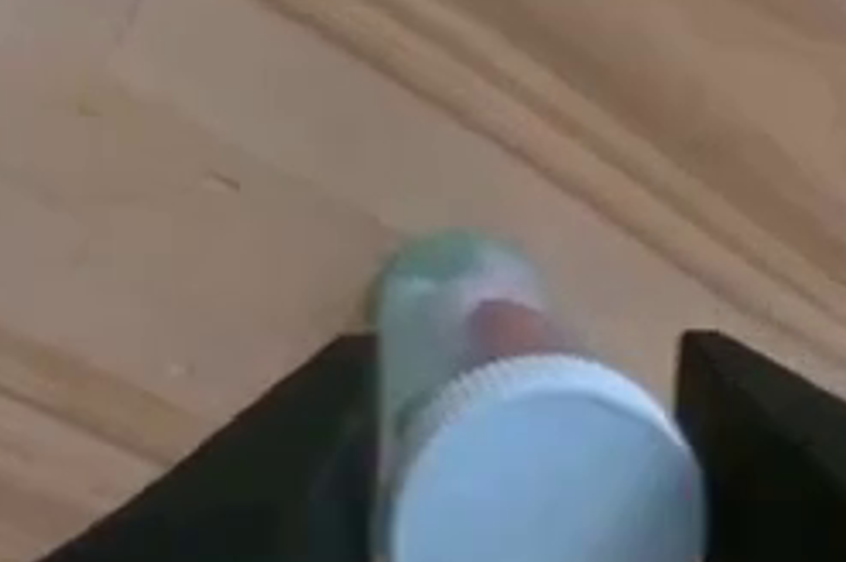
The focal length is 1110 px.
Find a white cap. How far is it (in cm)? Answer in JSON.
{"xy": [542, 481], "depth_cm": 8.9}
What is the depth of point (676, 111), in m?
0.146
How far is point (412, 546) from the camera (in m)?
0.089
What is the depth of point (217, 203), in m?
0.144
